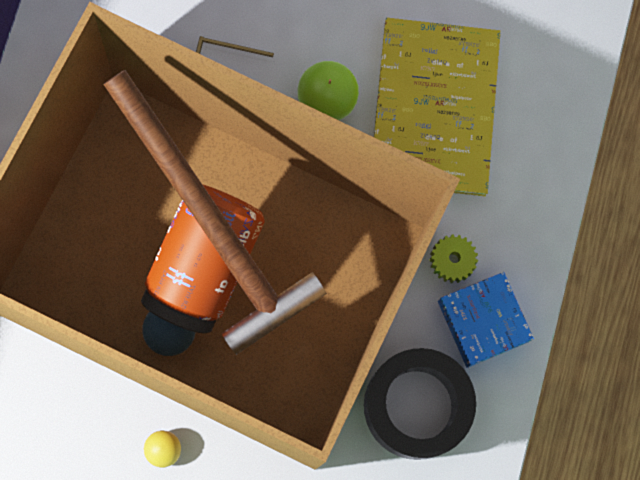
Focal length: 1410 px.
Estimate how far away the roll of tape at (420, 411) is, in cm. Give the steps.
Actual size ≈ 11.7 cm
Edges: (420, 348), (420, 459)
Apparent size = 459 − 348 = 111 px
Depth = focal length × actual size ÷ apparent size = 1410 × 11.7 ÷ 111 = 148.6 cm
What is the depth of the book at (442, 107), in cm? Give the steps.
Actual size ≈ 13.2 cm
Edges: (377, 101), (493, 112)
Apparent size = √((493 − 377)² + (112 − 101)²) = 117 px
Depth = focal length × actual size ÷ apparent size = 1410 × 13.2 ÷ 117 = 159.1 cm
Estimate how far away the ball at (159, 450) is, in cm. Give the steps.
Actual size ≈ 3.7 cm
Edges: (149, 462), (174, 436)
Apparent size = √((174 − 149)² + (462 − 436)²) = 36 px
Depth = focal length × actual size ÷ apparent size = 1410 × 3.7 ÷ 36 = 144.9 cm
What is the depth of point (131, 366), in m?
1.31
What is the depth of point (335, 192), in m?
1.57
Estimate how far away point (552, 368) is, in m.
2.21
